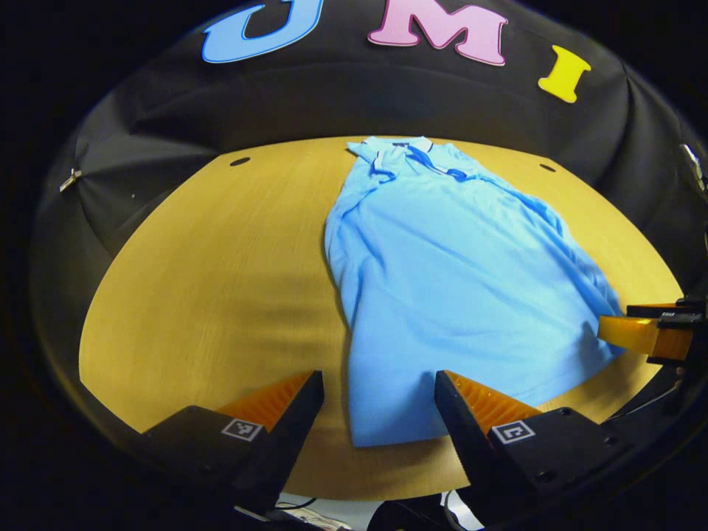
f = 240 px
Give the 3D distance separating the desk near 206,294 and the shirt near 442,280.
Approximately 0.229 meters.
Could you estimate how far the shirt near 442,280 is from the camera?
Approximately 0.199 meters.
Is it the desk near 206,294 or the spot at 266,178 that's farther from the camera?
The spot at 266,178.
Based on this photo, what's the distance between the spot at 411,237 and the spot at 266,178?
Approximately 0.299 meters.
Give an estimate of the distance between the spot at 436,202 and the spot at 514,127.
Approximately 0.529 meters.
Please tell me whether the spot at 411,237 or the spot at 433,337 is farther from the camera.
The spot at 411,237.
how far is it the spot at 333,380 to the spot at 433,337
Approximately 0.081 meters.
